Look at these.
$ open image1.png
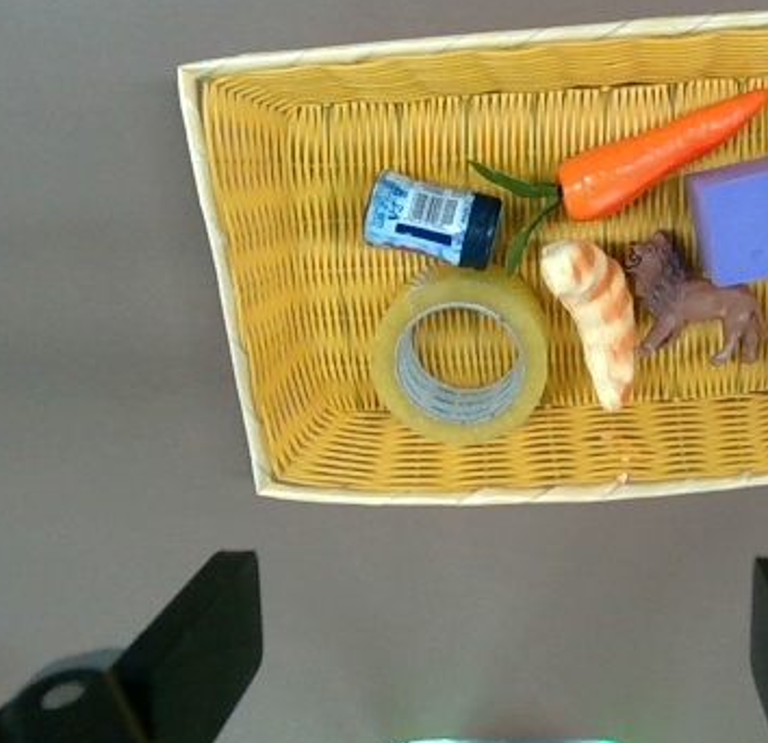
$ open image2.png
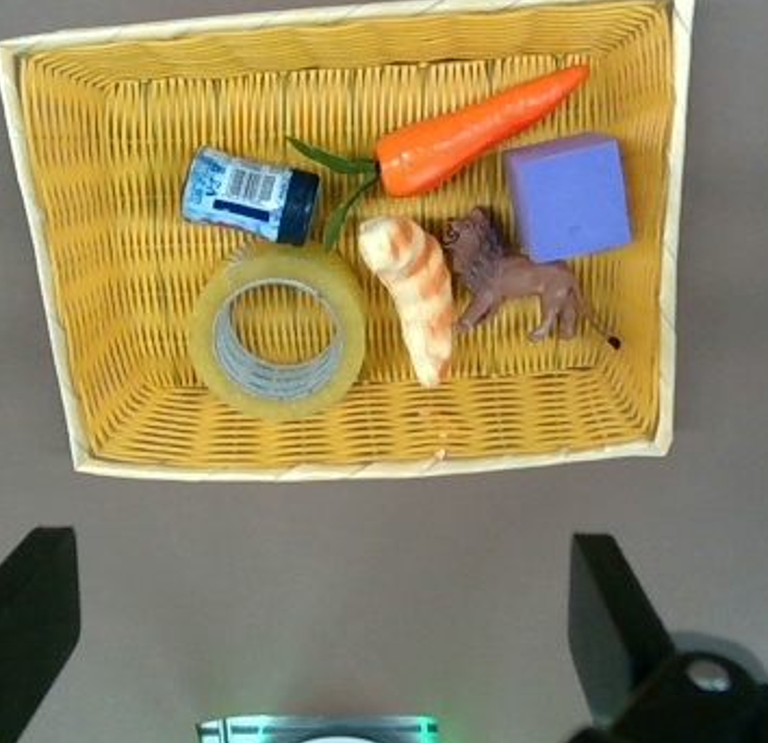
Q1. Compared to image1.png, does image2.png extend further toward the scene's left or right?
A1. Right

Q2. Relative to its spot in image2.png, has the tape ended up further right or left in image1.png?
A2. Right

